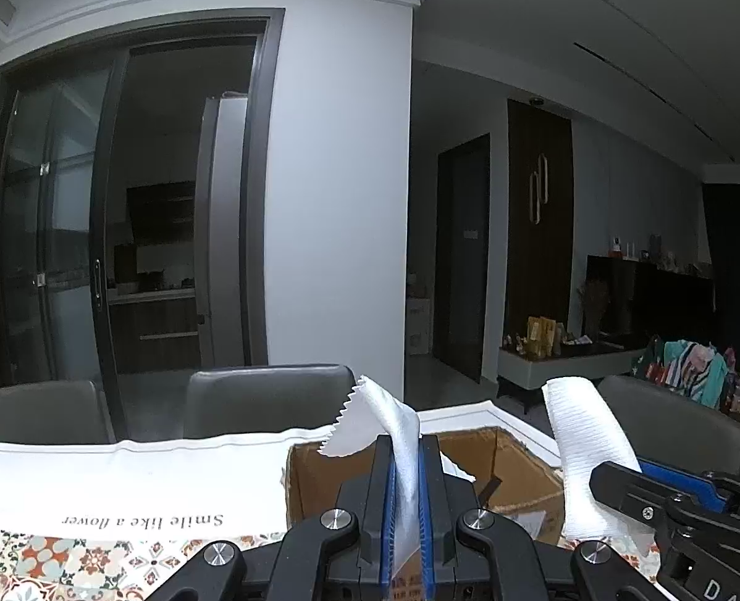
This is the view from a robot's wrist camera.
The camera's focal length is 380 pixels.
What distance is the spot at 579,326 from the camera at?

about 9.2 ft

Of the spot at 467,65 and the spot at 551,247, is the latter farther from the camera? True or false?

true

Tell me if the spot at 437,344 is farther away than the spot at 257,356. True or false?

true

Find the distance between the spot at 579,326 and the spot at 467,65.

about 7.2 ft

